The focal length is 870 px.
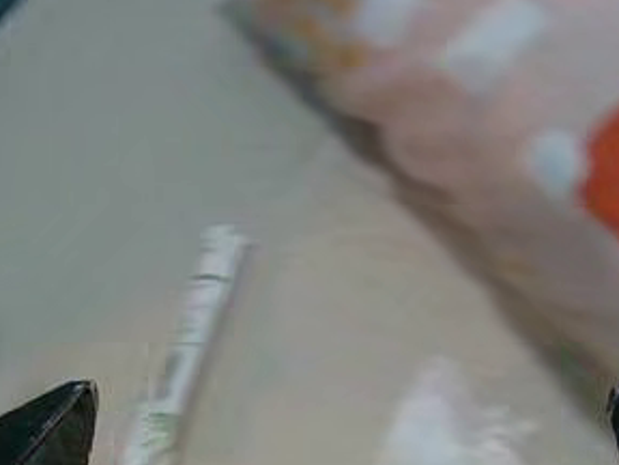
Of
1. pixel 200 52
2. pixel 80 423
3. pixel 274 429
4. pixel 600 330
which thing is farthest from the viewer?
pixel 200 52

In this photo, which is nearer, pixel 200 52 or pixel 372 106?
pixel 372 106

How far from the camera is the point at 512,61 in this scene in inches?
13.24

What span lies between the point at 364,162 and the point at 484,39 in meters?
0.159

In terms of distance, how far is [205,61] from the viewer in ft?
2.063

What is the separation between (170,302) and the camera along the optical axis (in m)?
0.491

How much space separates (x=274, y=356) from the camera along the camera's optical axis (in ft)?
1.447

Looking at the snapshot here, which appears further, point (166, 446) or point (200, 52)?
point (200, 52)

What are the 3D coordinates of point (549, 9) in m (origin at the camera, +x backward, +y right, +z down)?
(-0.328, 0.088, -0.081)

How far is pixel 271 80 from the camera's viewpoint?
0.582 metres

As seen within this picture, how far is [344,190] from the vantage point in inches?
19.49

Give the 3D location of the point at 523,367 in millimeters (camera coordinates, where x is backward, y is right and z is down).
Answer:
(-386, 95, 60)

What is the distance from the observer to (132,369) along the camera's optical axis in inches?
18.55

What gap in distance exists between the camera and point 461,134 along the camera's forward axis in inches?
14.33

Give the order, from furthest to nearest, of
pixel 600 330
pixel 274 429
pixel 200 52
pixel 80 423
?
pixel 200 52, pixel 274 429, pixel 600 330, pixel 80 423

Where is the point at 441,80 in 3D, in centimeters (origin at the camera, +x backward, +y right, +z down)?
(-37.9, 5.6, -6.4)

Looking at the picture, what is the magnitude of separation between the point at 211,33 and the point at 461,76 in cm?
32.5

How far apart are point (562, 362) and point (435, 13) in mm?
161

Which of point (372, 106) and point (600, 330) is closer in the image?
point (600, 330)

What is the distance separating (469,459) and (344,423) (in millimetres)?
64

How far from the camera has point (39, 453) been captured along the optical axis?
8.8 cm

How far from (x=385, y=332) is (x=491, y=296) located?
5.3 cm

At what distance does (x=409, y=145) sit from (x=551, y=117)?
3.67 inches
